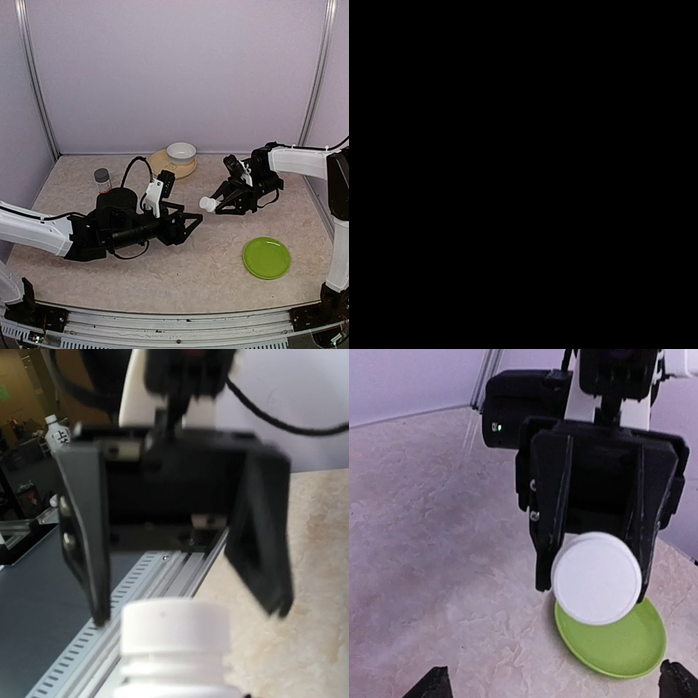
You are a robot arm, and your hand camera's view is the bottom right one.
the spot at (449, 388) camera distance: 72 centimeters.
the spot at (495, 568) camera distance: 41 centimeters.
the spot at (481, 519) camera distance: 47 centimeters.
